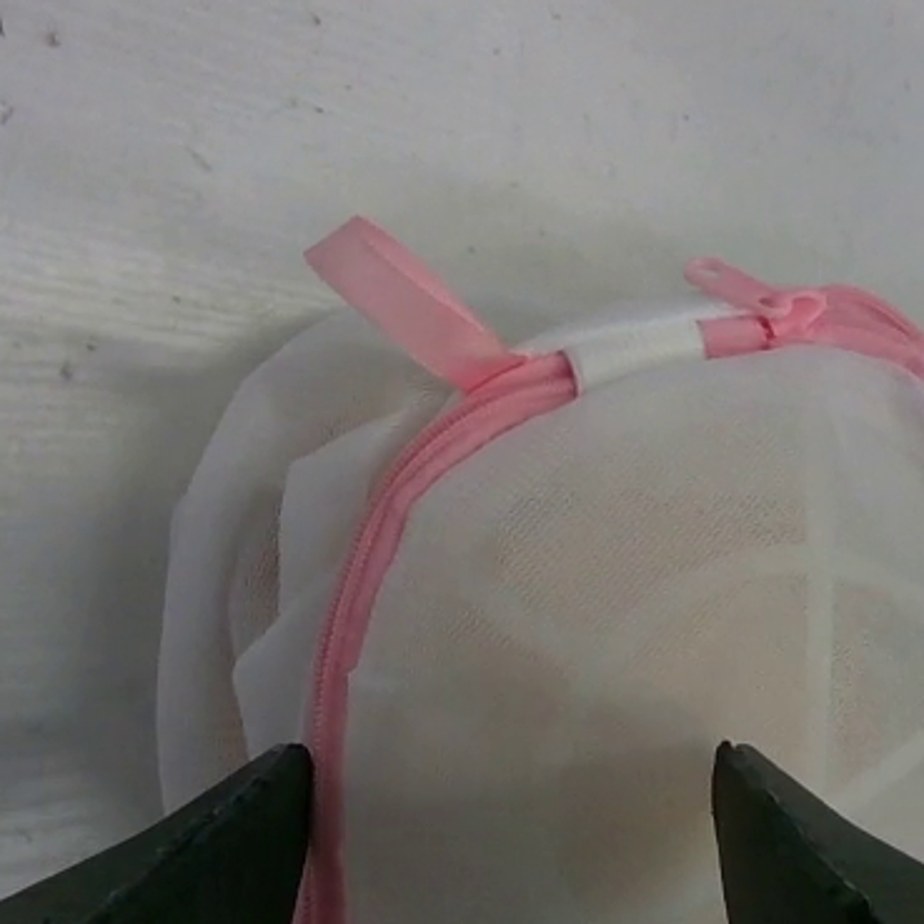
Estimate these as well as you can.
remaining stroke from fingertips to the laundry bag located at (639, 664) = 11 millimetres
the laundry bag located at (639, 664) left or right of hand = Right
